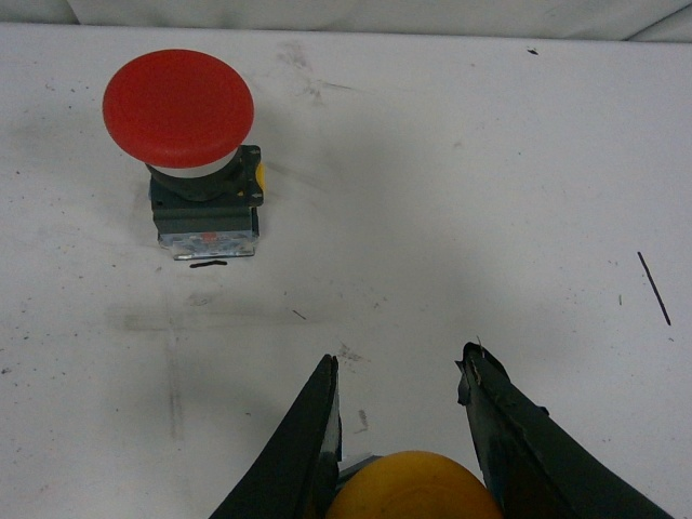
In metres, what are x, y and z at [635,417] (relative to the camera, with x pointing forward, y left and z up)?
(0.179, -0.121, -0.064)

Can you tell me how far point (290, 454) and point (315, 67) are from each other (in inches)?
8.01

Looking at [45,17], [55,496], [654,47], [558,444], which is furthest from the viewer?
[654,47]

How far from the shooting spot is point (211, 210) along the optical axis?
14.3cm

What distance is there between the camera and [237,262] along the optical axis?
17.7 centimetres

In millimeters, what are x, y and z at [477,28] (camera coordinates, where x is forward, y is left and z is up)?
(242, -74, 134)

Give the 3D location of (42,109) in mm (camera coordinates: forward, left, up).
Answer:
(189, 135, 69)

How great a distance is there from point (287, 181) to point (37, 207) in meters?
0.102

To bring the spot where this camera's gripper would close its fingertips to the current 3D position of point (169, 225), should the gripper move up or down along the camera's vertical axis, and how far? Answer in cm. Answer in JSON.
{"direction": "up", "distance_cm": 3.6}

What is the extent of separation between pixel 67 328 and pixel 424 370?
136 mm

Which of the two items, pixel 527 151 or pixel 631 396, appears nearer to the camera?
pixel 631 396

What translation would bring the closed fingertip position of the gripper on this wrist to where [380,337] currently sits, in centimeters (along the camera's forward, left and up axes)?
(7.4, -0.6, -0.7)

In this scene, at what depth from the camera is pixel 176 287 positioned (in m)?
0.169

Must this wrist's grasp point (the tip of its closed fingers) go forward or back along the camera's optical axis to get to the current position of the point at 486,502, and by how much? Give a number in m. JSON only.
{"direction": "back", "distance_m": 0.025}

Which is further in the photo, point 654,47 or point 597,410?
point 654,47

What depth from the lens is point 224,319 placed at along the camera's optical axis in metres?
0.167

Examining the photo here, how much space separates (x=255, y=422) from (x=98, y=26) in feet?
0.667

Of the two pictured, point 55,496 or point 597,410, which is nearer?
point 55,496

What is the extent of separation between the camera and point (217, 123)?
11.5 cm

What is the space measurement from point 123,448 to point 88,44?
0.609 ft

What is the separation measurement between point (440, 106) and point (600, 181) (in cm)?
9.4

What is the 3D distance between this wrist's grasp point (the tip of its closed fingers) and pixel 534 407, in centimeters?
3.5

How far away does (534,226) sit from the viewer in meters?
0.208

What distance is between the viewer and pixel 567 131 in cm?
23.6

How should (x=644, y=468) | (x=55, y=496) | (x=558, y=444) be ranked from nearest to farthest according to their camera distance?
(x=558, y=444) < (x=55, y=496) < (x=644, y=468)

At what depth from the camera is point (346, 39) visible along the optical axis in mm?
233

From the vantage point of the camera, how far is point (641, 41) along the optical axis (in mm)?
276
